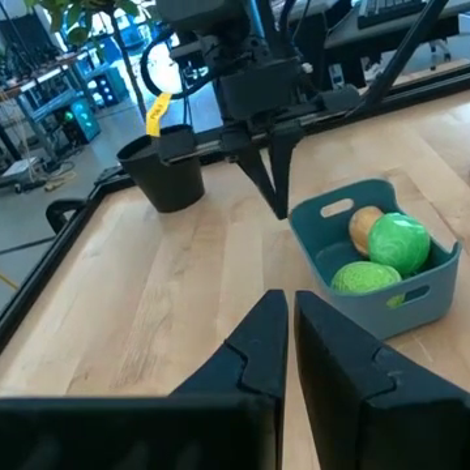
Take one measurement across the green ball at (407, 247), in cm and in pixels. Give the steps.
Actual size ≈ 5.0 cm
Edges: (371, 229), (427, 257)
Size in the image = √((427 - 371)² + (257 - 229)²) = 63 px
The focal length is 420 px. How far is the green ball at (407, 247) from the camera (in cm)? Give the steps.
Depth = focal length × actual size / size in the image = 420 × 5.0 / 63 = 33.3 cm
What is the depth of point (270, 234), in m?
0.506
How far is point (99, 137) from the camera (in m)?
5.143
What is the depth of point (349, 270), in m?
0.337
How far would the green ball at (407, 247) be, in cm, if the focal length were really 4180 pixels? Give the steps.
Depth = focal length × actual size / size in the image = 4180 × 5.0 / 63 = 331.7 cm
